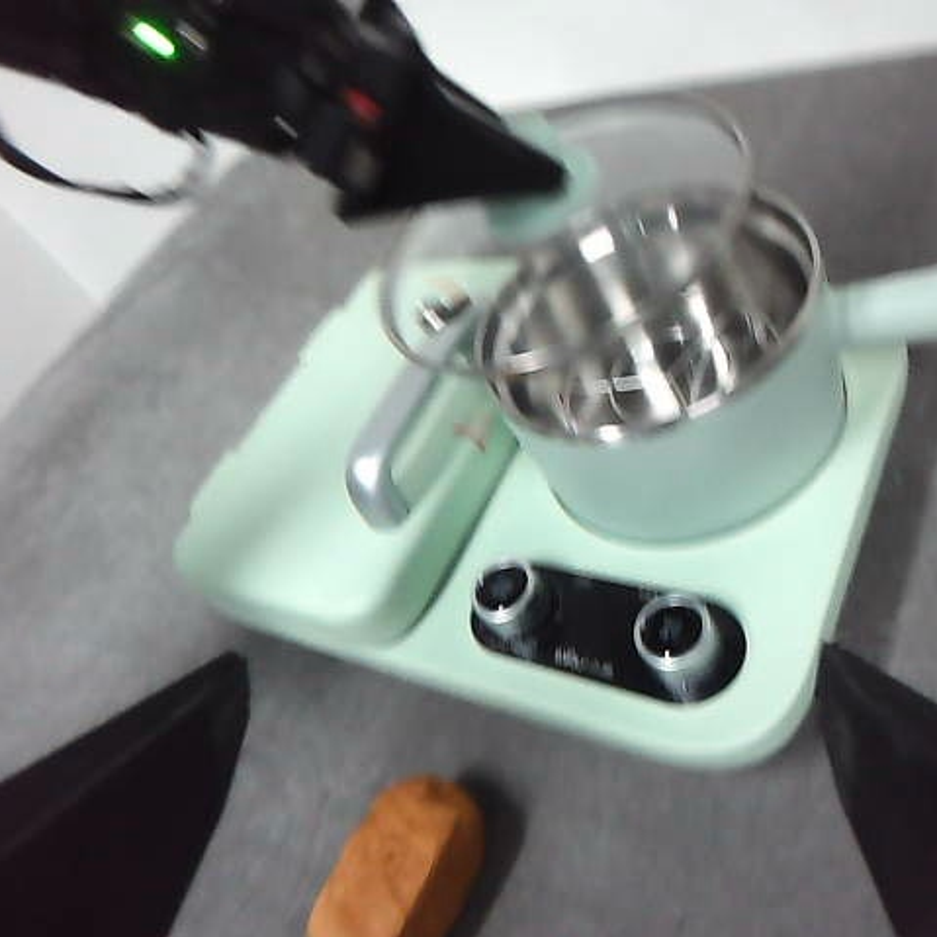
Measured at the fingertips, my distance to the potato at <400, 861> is 0.296m.
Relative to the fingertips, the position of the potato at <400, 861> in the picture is lower.
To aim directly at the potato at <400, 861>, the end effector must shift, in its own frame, down.
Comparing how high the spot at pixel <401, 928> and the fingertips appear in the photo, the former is lower.
